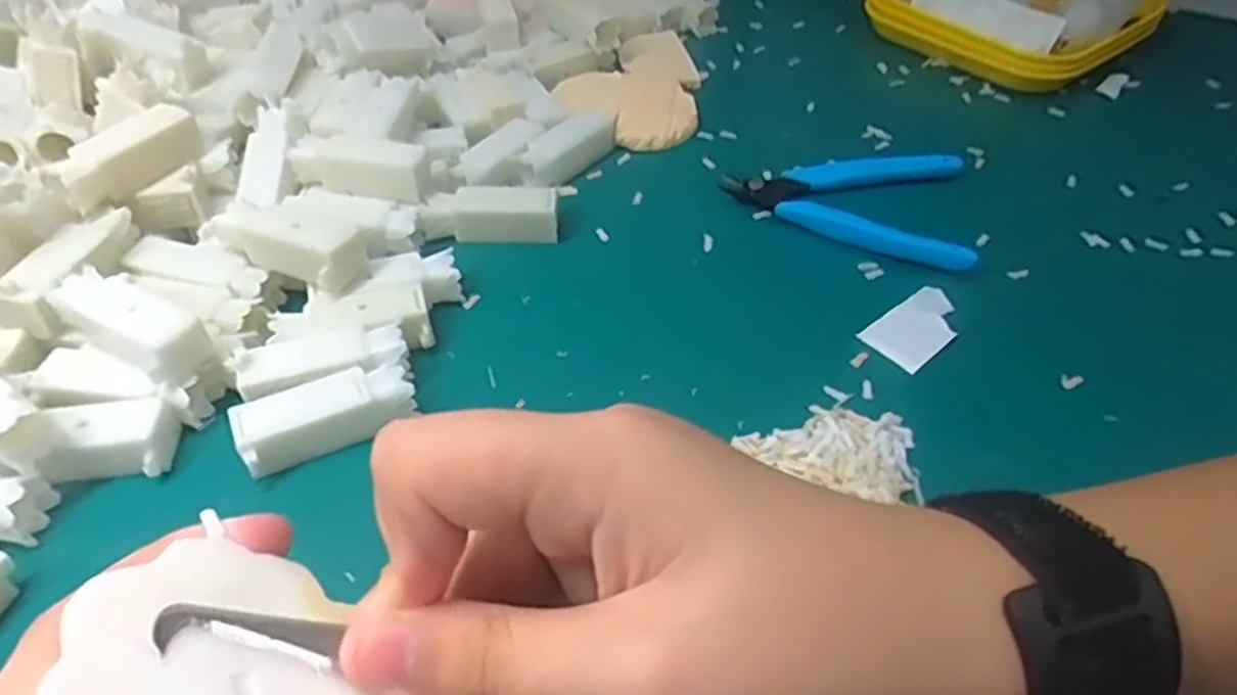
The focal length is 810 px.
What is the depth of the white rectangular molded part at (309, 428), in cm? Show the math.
Edge pixels: (234, 445), (413, 386)
True span ~ 6.8 cm
Span in pixels = sqrt((413 - 234)**2 + (445 - 386)**2) = 188 px
Distance from the camera = focal length * true span / span in pixels = 810 * 6.8 / 188 = 29.3 cm
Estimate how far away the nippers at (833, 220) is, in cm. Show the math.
Edge pixels: (719, 183), (961, 172)
True span ~ 11.7 cm
Span in pixels = sqrt((961 - 719)**2 + (183 - 172)**2) = 242 px
Distance from the camera = focal length * true span / span in pixels = 810 * 11.7 / 242 = 39.2 cm
